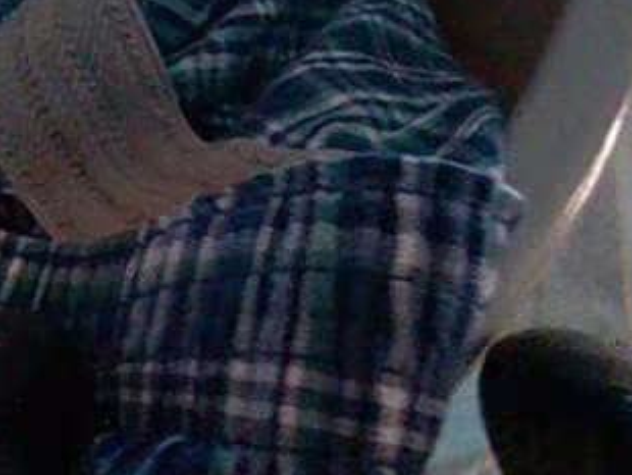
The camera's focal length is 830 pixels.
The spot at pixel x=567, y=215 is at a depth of 11.7 cm.
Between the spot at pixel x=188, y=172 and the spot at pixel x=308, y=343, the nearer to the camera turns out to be the spot at pixel x=308, y=343.
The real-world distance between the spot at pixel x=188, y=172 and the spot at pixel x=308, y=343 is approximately 3.2 cm.
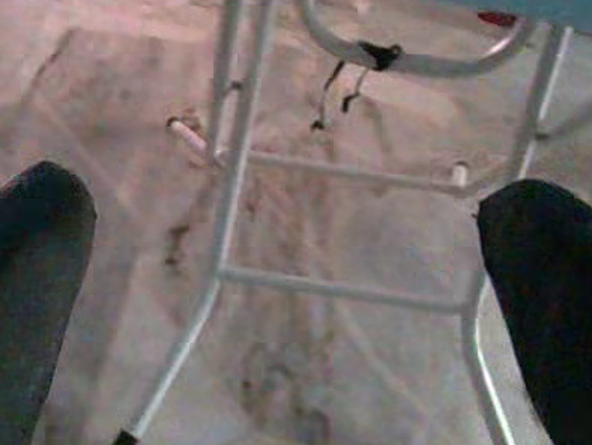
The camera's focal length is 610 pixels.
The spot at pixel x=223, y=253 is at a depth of 76.4 cm.
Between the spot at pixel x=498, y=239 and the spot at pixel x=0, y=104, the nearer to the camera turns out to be the spot at pixel x=498, y=239.
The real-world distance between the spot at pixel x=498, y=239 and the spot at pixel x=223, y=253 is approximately 67.6 cm.
